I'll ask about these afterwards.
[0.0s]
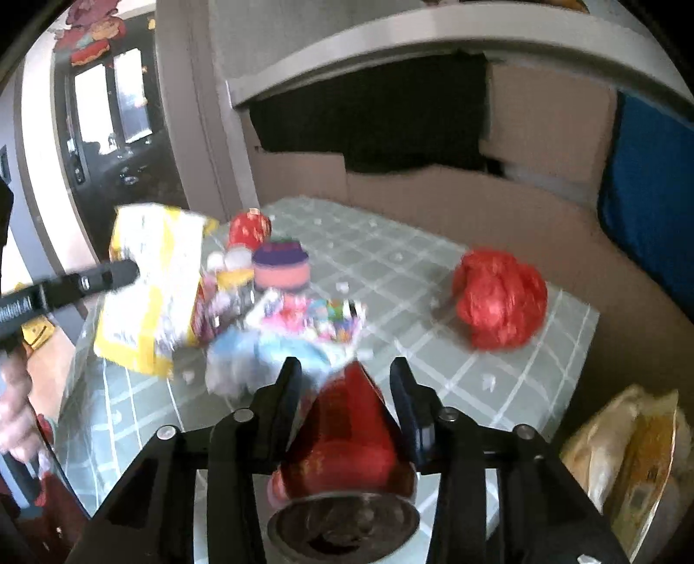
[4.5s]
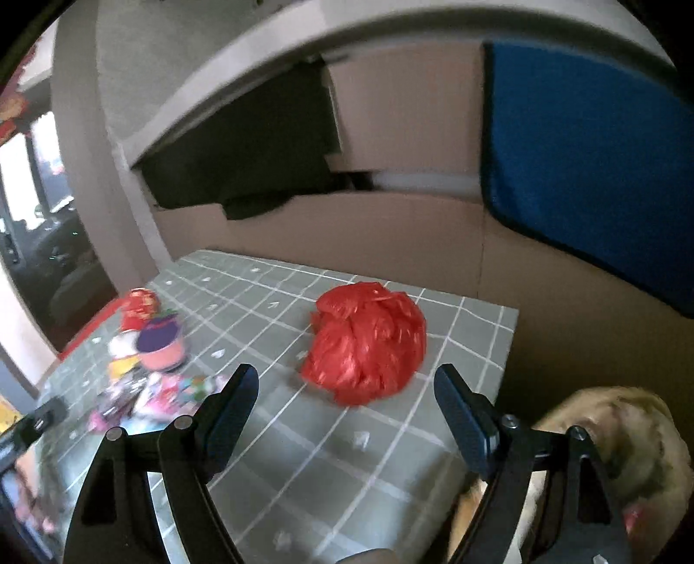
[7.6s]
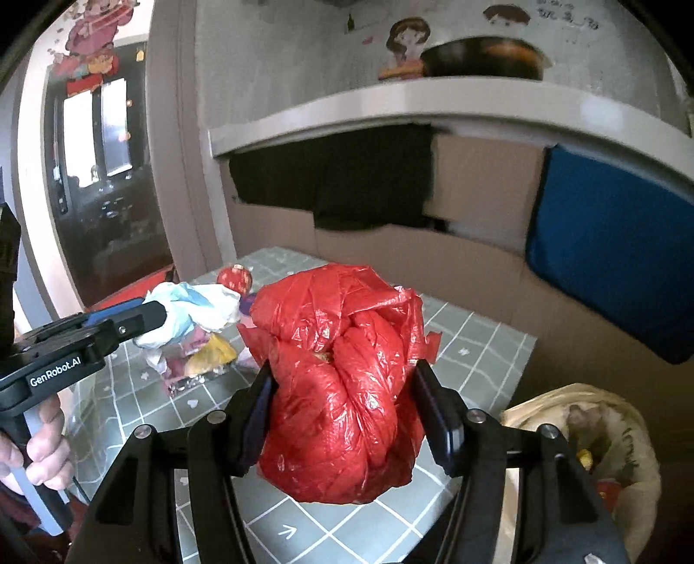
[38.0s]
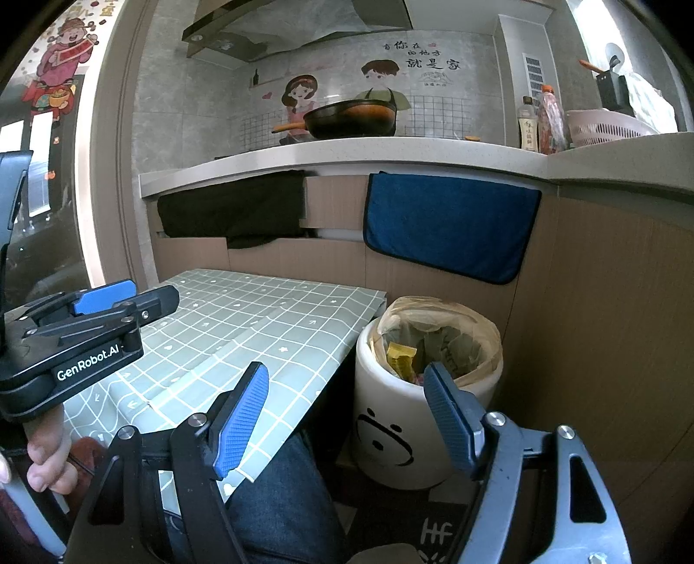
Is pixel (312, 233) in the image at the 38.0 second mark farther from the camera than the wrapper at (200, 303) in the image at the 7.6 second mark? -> yes
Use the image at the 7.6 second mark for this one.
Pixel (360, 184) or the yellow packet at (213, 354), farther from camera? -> pixel (360, 184)
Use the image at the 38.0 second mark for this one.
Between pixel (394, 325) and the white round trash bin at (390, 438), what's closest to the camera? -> the white round trash bin at (390, 438)
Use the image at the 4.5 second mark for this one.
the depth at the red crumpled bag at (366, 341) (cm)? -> 19.1 cm
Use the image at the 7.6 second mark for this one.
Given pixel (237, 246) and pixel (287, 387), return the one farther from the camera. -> pixel (237, 246)
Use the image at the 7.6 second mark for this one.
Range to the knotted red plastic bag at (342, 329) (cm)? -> 10.2 cm
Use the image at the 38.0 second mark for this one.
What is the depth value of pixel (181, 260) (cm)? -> 86.4 cm
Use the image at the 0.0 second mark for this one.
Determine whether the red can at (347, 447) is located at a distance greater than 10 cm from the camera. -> no
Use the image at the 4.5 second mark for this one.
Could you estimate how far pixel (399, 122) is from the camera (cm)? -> 21.1 cm
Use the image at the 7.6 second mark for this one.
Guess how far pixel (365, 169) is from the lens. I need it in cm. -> 41.3 cm
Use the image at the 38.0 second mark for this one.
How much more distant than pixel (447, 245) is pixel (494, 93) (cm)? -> 19.2 cm
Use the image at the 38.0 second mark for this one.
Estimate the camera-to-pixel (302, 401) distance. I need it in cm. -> 31.5 cm
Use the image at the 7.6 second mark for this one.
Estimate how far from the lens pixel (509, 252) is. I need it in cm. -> 32.1 cm
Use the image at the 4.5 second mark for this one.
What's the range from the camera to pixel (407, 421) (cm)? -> 18.5 cm
